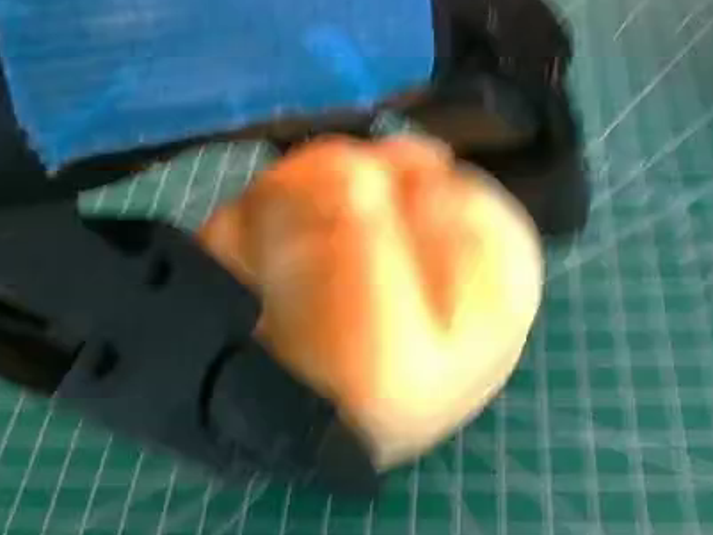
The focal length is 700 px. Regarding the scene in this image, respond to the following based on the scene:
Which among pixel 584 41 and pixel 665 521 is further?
pixel 584 41

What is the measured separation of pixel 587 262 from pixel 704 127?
57 millimetres

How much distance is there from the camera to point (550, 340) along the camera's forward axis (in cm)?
16.4

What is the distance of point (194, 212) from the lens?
8.37 inches

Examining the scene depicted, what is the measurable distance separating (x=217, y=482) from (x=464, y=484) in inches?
2.23

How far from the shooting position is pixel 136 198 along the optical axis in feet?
0.725

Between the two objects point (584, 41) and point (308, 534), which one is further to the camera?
point (584, 41)

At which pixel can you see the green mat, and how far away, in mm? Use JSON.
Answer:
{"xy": [712, 477], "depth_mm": 139}

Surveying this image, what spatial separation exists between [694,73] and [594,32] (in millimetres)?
35

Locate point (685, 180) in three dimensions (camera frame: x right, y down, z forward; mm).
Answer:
(88, -23, 178)

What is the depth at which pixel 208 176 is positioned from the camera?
0.719 feet

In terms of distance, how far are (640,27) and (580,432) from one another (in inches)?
5.31

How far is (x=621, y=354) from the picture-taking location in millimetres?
157

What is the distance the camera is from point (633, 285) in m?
0.166

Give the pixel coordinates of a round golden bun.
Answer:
(383, 290)

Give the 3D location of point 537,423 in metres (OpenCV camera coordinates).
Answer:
(0.040, 0.035, 0.154)

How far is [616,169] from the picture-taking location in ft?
0.607

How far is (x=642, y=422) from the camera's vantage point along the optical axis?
148 millimetres
